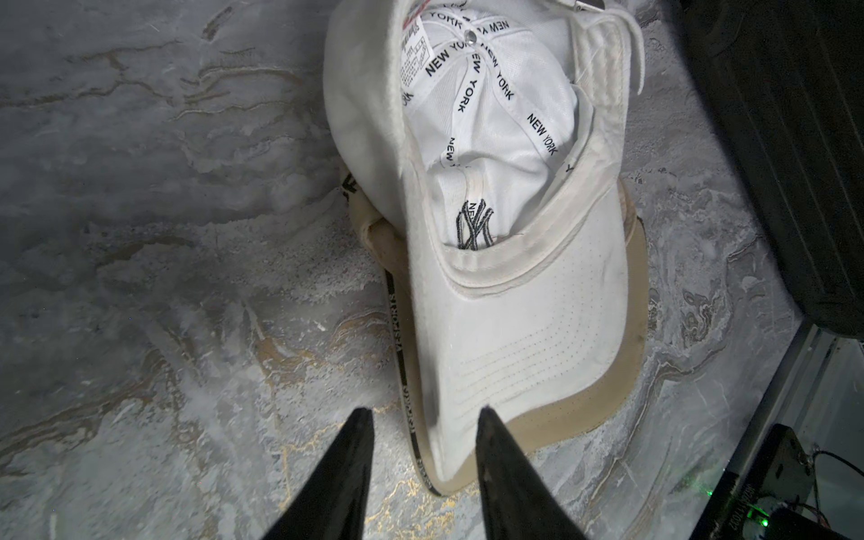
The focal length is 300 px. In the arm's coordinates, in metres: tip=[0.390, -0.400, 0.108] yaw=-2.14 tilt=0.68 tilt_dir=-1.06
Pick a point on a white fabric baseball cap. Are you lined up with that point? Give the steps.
White fabric baseball cap: pixel (475, 94)
Where the gripper would land, going straight down: (372, 364)
Gap right in the image ≈ 0.050 m
Gap up in the image ≈ 0.145 m
Image right, in the arm's axes = (cos(yaw), sin(yaw)) = (cos(-2.14), sin(-2.14)) = (-0.539, -0.842)
Image up, in the arm's axes = (-sin(yaw), cos(yaw)) = (0.842, -0.539)
Move = gap right × image right + gap up × image up = 0.050 × (-0.539, -0.842) + 0.145 × (0.842, -0.539) = (0.095, -0.120) m
New position = tip + move = (0.390, -0.400) + (0.095, -0.120) = (0.485, -0.520) m
Distance to move = √(0.095² + (-0.120)²) = 0.153 m
Lined up (within 0.02 m)? 0.153 ≥ 0.02, so no
